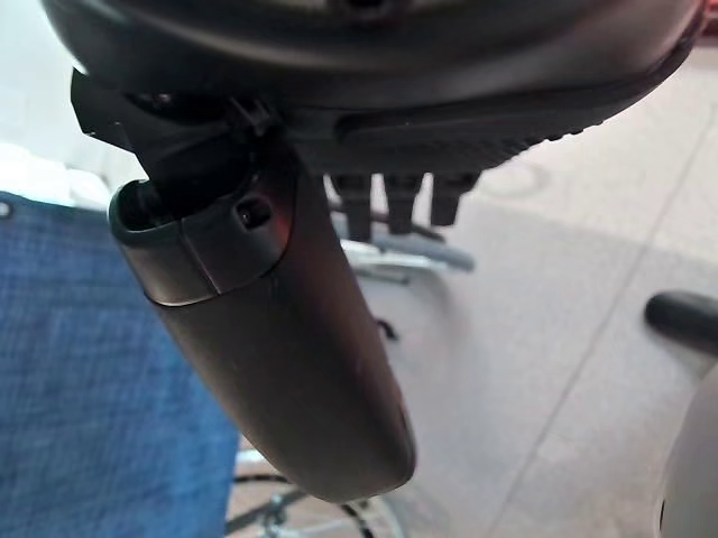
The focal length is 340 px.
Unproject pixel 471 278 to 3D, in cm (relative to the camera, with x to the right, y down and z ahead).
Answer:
(21.4, -0.2, 64.2)

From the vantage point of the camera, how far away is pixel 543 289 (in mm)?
577

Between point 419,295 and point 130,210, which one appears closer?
point 130,210

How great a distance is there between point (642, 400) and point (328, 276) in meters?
0.604

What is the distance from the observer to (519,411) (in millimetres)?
552

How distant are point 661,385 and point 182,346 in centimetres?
62.7

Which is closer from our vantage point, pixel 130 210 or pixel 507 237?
pixel 130 210

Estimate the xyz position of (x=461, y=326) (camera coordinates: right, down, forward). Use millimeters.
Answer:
(189, 87, 623)

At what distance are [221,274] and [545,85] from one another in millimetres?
62

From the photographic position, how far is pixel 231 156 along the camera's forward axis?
6.2 cm

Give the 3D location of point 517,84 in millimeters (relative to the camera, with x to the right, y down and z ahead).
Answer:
(25, -31, 53)

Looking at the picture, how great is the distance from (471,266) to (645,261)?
26.0cm

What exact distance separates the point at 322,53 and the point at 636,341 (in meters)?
0.628

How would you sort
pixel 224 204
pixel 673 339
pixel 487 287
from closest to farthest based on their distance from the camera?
1. pixel 224 204
2. pixel 673 339
3. pixel 487 287

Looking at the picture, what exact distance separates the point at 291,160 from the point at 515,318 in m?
0.598

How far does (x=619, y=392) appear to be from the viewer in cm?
49.5

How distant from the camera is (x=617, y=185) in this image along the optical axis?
555 millimetres

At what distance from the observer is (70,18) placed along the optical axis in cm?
4.2

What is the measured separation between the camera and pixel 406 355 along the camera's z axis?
65.7 cm

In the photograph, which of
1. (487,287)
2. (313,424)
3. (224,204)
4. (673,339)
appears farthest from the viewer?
(487,287)

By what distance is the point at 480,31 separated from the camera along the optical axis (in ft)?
0.147

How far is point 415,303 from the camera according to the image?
68.6cm

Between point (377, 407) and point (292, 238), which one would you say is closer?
point (292, 238)
